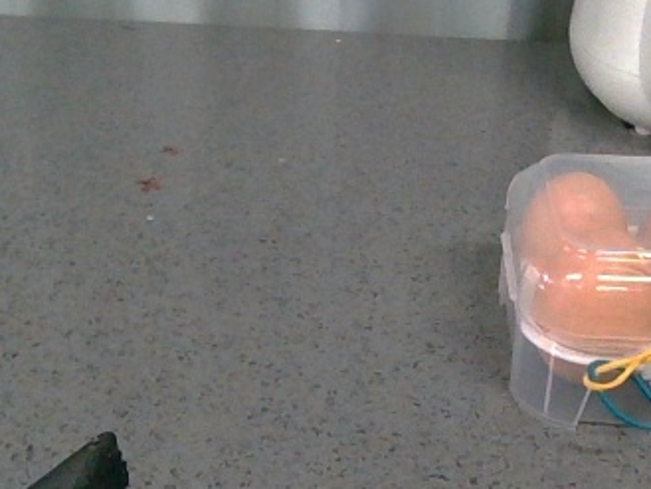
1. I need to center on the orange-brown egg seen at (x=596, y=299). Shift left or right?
Right.
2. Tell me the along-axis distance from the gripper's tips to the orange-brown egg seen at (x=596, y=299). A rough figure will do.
14 cm.
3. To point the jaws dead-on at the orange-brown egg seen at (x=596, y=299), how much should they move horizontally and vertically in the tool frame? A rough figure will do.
Right 6 cm / down 6 cm.
